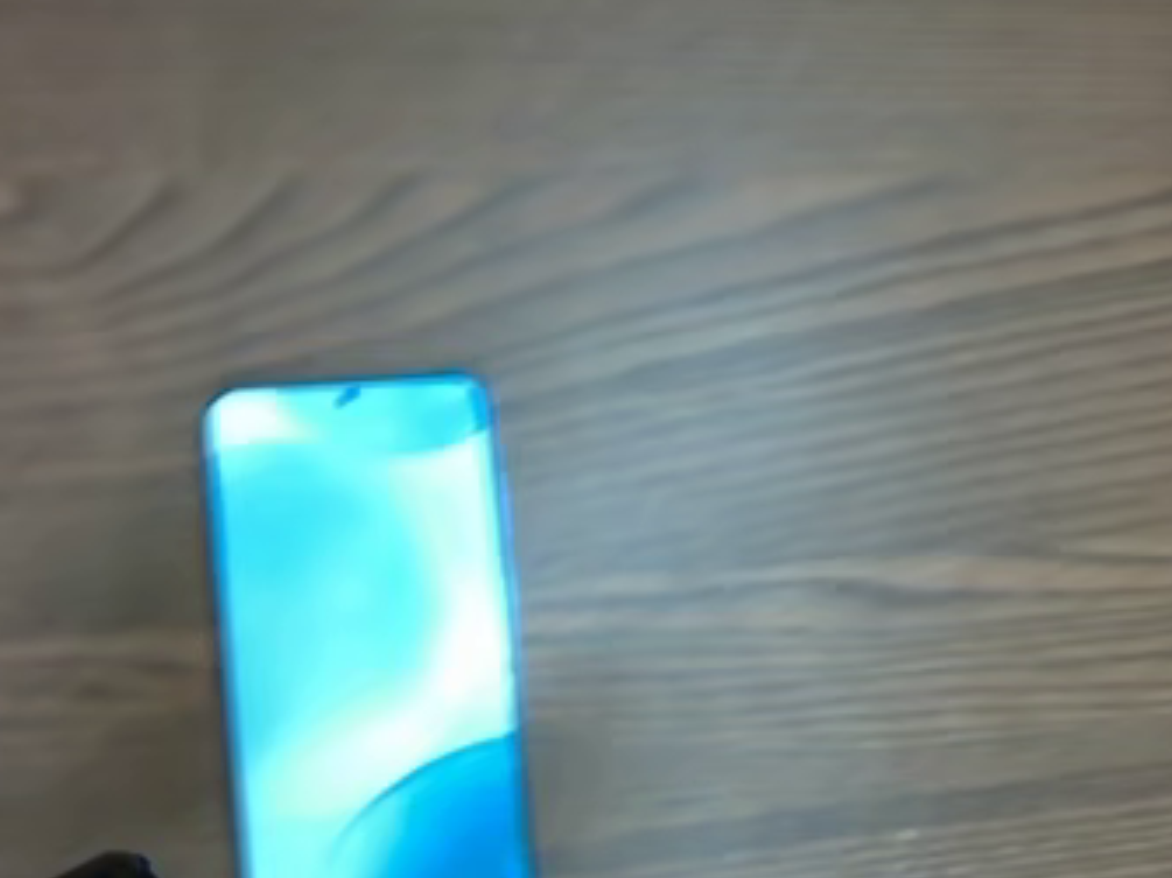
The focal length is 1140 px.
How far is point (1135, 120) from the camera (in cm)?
38.1
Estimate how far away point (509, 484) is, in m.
0.324
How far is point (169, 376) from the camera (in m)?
0.306
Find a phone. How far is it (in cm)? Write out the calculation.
Pixel: (362, 571)
Edges: (225, 687), (515, 664)
Size in pixels = √((515 - 225)² + (687 - 664)²) = 291 px
Real size ≈ 7.5 cm
Distance = focal length × real size / size in pixels = 1140 × 7.5 / 291 = 29.4 cm
